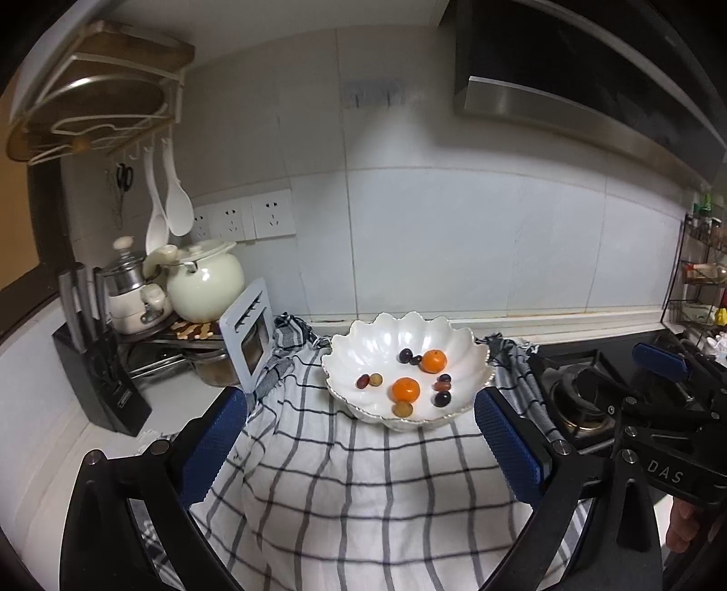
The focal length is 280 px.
the dark grape seen at [442, 399] compared to the white scalloped bowl seen at [364, 346], nearer - the dark grape
the dark grape seen at [442, 399] ↔ the white scalloped bowl seen at [364, 346] distance - 18.6 centimetres
which nearer the spot at [205, 446] vs the cream pot seen at [205, 287] - the spot at [205, 446]
camera range to the gas burner seen at [586, 396] - 33.5 centimetres
the checked cloth seen at [346, 500] vs the yellowish grape seen at [402, 409] closest - the checked cloth
